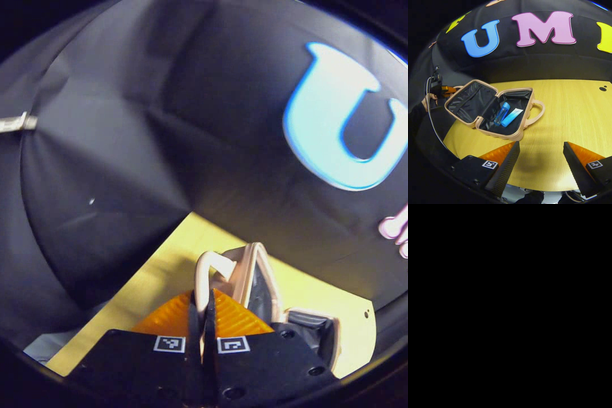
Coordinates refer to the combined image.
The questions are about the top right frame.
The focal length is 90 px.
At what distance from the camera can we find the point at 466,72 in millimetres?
718

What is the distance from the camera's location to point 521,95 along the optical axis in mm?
511

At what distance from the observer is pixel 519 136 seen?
12.44 inches

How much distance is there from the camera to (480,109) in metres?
0.518

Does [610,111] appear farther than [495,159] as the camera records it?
Yes

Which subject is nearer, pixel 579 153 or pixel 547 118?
pixel 579 153

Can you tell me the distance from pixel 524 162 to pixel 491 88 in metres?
0.507

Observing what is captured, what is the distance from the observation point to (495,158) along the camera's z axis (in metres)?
0.092

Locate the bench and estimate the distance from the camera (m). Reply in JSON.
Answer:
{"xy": [584, 113], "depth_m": 0.308}

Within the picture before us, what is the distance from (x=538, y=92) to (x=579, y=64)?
0.373 meters

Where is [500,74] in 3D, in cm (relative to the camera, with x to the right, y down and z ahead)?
(-8.6, -25.4, 72.0)

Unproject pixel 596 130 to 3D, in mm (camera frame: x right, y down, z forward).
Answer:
(334, 137, 219)

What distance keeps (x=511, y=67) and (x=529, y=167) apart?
26.81 inches

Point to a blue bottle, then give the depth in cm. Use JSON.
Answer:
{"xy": [501, 114], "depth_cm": 46.6}

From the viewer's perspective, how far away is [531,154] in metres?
0.273

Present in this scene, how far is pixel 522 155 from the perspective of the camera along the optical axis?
0.281 metres

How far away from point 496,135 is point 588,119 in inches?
16.15

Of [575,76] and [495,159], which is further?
[575,76]

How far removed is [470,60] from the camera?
618 mm

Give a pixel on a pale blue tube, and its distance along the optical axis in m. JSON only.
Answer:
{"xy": [512, 116], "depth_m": 0.427}
